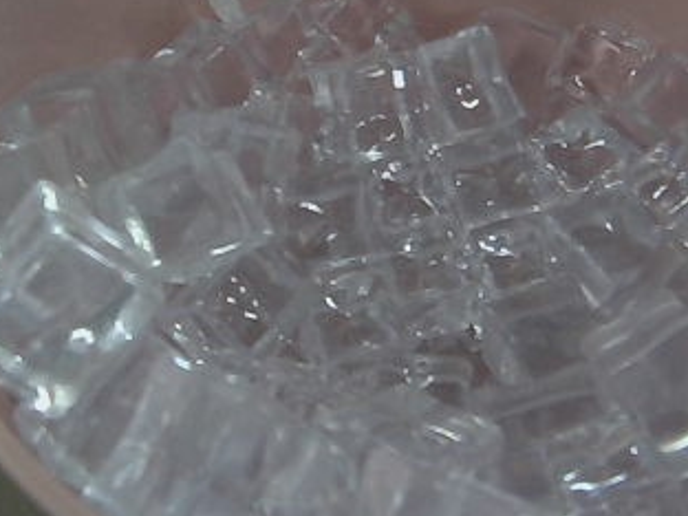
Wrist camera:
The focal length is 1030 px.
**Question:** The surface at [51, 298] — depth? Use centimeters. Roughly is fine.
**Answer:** The camera is 17 centimeters from the surface at [51, 298].

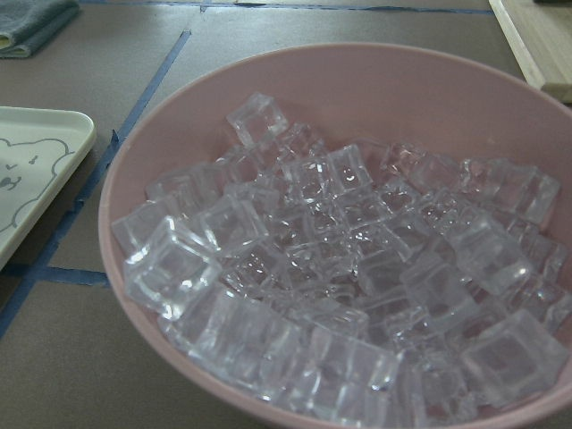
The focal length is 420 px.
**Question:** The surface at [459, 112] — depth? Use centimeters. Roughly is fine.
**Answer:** The camera is 22 centimeters from the surface at [459, 112].

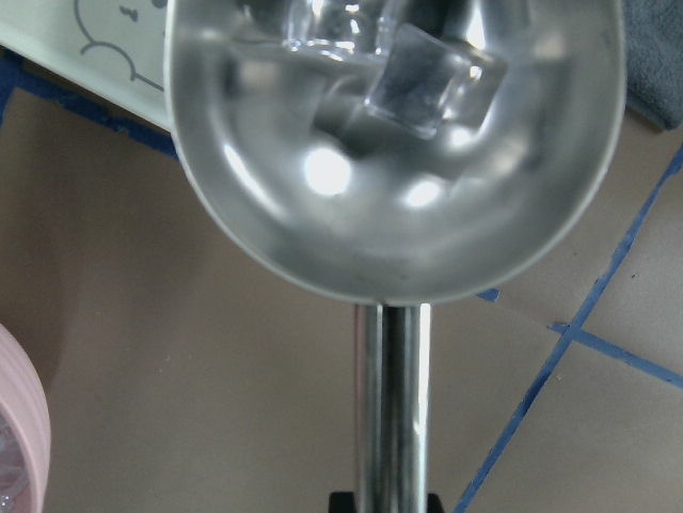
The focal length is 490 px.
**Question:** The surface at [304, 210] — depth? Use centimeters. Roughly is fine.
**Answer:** The camera is 13 centimeters from the surface at [304, 210].

